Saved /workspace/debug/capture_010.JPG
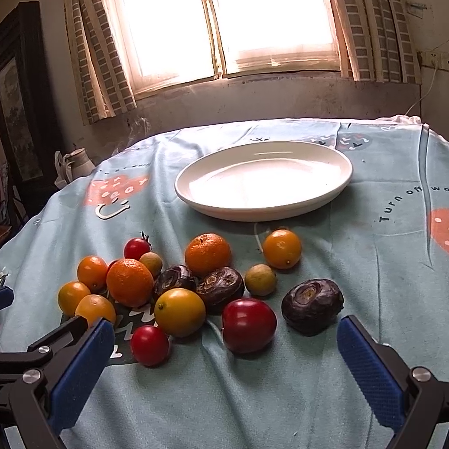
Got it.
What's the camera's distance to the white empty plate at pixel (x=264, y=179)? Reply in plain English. About 0.394 meters.
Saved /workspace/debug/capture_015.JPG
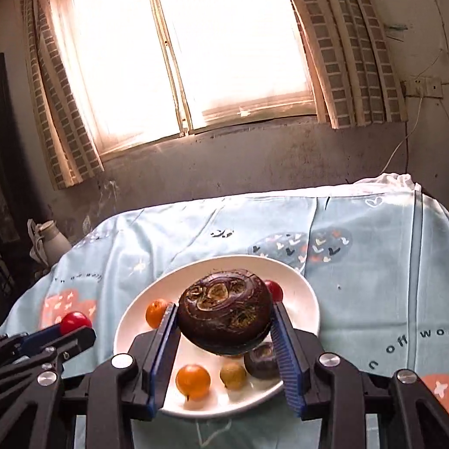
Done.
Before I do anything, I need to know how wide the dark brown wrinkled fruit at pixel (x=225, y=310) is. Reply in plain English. The dark brown wrinkled fruit at pixel (x=225, y=310): about 0.042 meters.
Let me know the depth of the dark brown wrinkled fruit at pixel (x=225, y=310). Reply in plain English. Looks like 0.108 meters.
